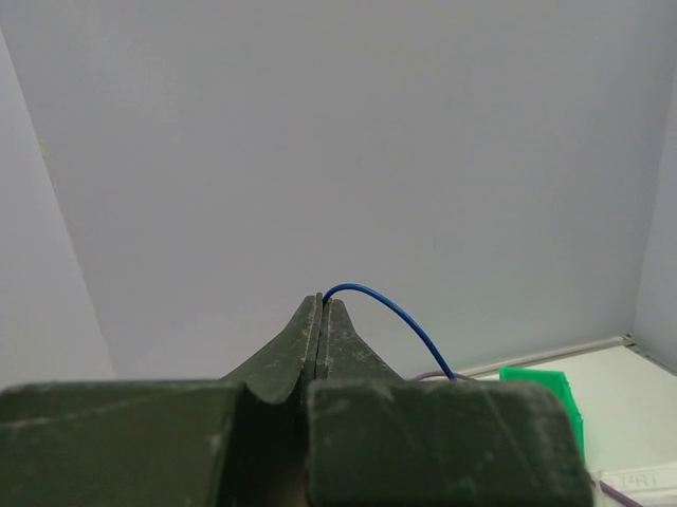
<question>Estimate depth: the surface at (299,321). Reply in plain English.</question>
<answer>About 11.6 cm.</answer>
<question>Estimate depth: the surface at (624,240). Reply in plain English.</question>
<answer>About 93.6 cm.</answer>
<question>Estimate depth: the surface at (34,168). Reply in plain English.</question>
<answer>About 58.5 cm.</answer>
